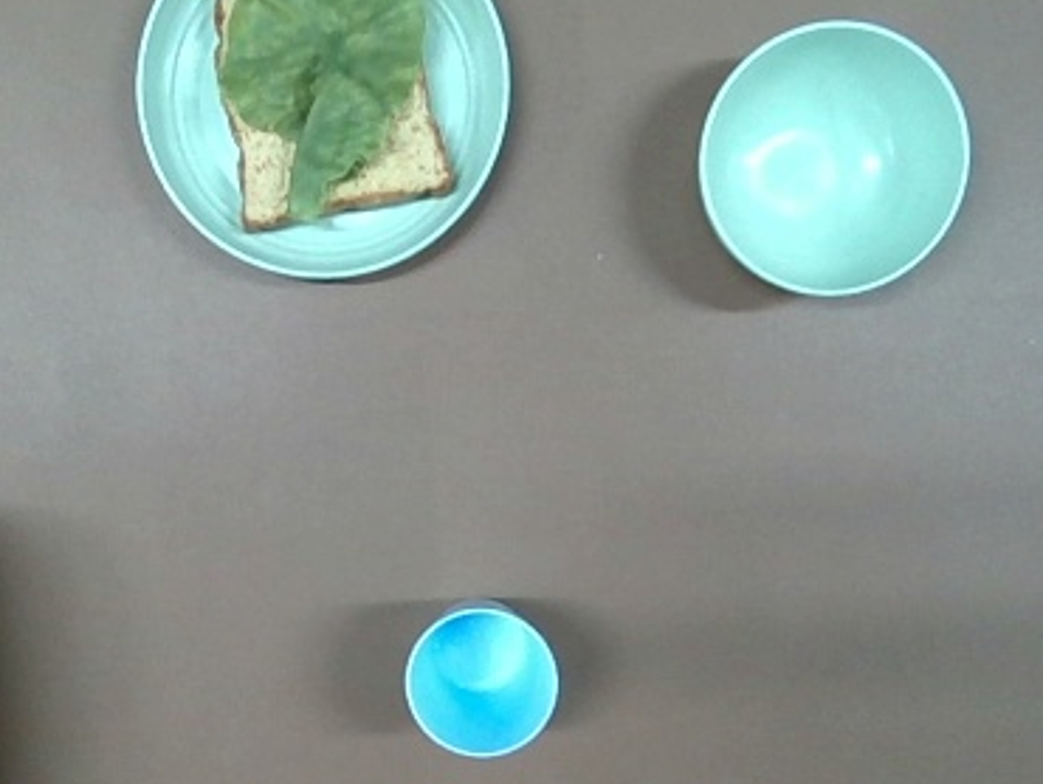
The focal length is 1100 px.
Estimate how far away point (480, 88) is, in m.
0.59
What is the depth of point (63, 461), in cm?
63.1
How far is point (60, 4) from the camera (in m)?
0.60
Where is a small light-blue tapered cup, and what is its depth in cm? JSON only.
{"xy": [480, 664], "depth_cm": 62.2}
